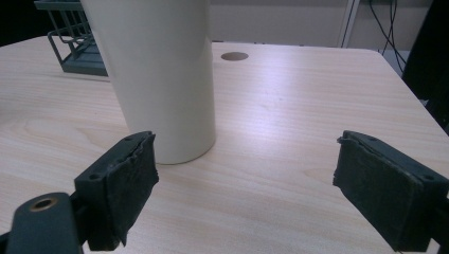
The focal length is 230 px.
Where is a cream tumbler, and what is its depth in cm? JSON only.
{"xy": [150, 33], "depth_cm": 13.1}
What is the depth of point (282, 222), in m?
0.148
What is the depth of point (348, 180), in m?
0.088
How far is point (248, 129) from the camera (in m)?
0.232
